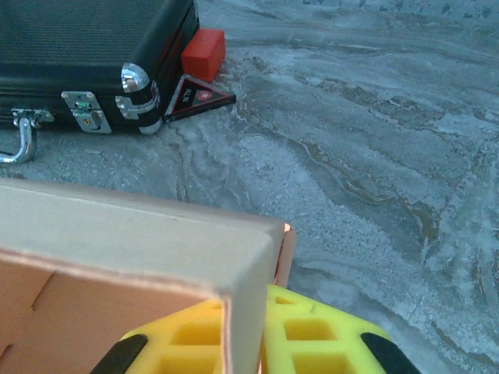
Sweeping your eyes across from the right edge, would the paper box at pixel (99, 262) be seen before or after the midpoint?
after
Which side of the image centre has room free of the black case at pixel (89, 65), right or left?
right
